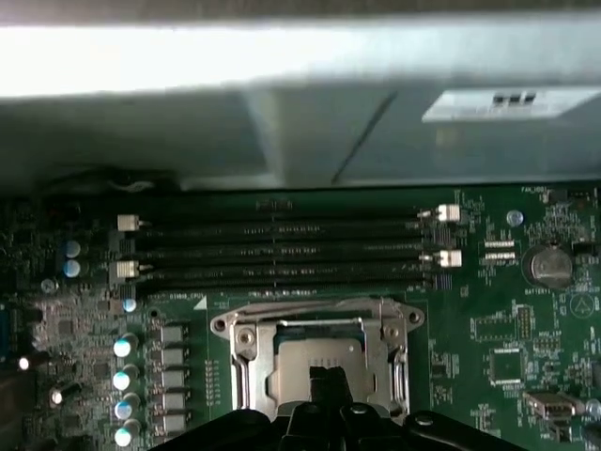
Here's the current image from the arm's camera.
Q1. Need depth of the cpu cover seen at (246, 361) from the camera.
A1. Approximately 175mm.

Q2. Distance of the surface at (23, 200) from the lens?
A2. Approximately 179mm.

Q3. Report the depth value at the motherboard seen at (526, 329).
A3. Approximately 182mm.

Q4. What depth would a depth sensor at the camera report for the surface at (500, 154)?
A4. Approximately 124mm.

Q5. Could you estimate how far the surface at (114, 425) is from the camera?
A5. Approximately 177mm.

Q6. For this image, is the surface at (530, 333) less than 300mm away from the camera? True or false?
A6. True.

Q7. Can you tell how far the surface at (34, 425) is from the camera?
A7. Approximately 177mm.

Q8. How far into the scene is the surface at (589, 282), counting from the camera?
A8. Approximately 183mm.

